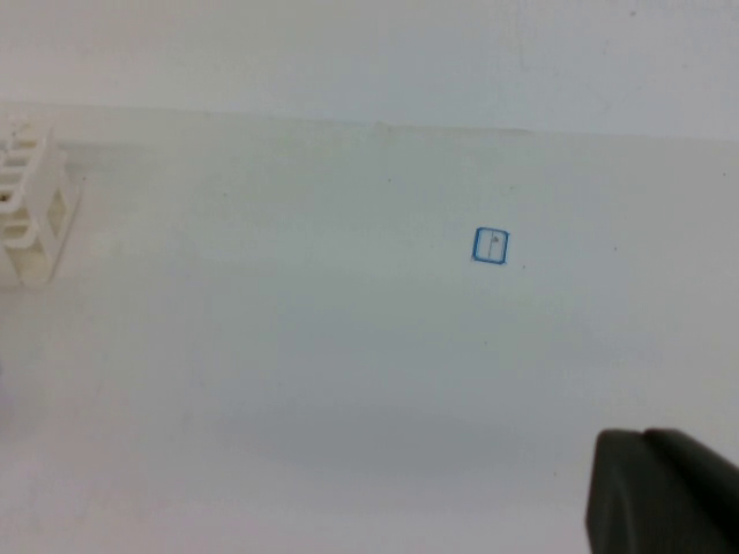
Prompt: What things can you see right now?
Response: I can see a small flat square with a blue border, part of a cream-coloured rack with openings, and a dark shape at the lower right corner, all against a white surface.

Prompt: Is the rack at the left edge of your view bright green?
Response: No, the rack at the left edge is cream-coloured, not green.

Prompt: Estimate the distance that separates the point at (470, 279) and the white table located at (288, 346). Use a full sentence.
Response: A straight line from the point at (470, 279) to the white table located at (288, 346) would be 15 cm long.

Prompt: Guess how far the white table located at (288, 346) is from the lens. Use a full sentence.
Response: Measured from the camera, the white table located at (288, 346) is 46 cm away.

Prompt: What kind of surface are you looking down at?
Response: A plain white tabletop

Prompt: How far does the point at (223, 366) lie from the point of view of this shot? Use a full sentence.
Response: Seen from the camera, the point at (223, 366) lies at a depth of 45 cm.

